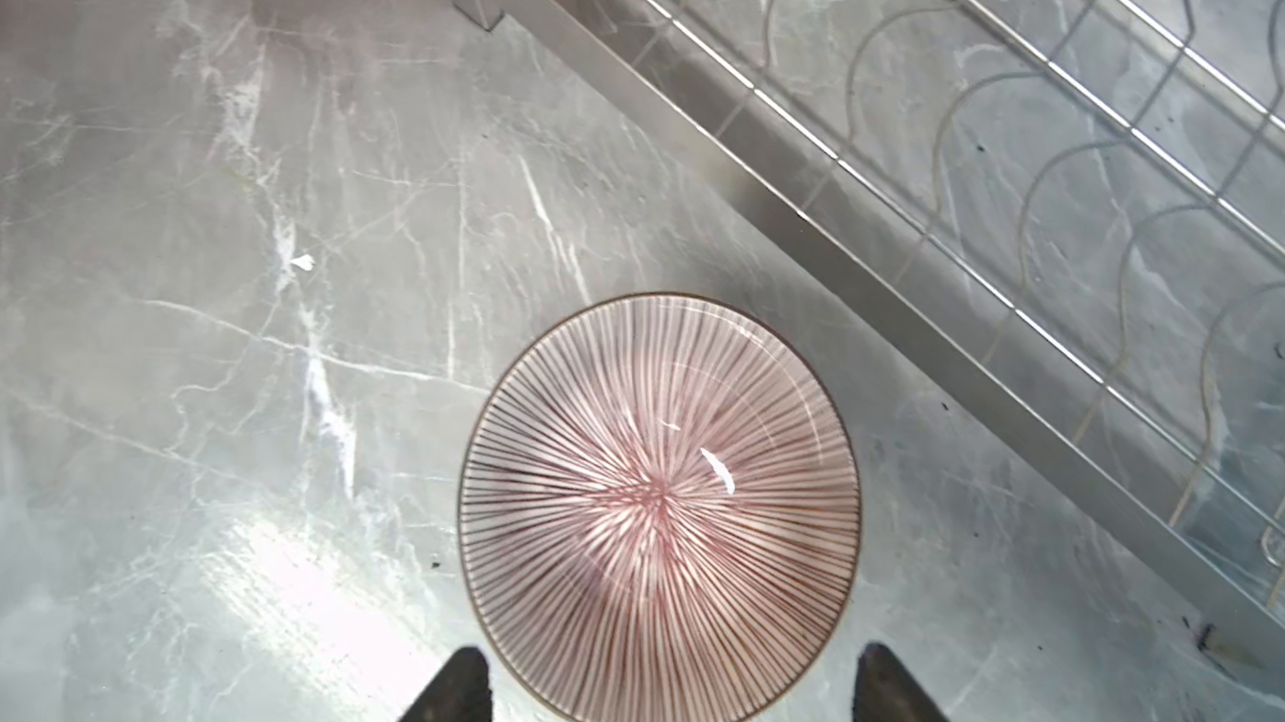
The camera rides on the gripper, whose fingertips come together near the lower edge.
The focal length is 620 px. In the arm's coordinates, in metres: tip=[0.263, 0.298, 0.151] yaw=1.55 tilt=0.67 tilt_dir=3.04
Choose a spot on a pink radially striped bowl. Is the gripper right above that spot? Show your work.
Pink radially striped bowl: pixel (659, 515)
Spot straight below the gripper: (652, 560)
Gap right in the image ≈ 0.002 m
Gap up in the image ≈ 0.014 m
Image right, in the arm's axes = (cos(yaw), sin(yaw)) = (cos(1.55), sin(1.55)) = (0.021, 1.000)
Image up, in the arm's axes = (-sin(yaw), cos(yaw)) = (-1.000, 0.021)
Move = gap right × image right + gap up × image up = 0.002 × (0.021, 1.000) + 0.014 × (-1.000, 0.021) = (-0.014, 0.002) m
Goal = tip + move = (0.263, 0.298) + (-0.014, 0.002) = (0.249, 0.300) m
Length of the move = √((-0.014)² + 0.002²) = 0.014 m
Lined up (within 0.02 m)? 0.014 < 0.02, so yes
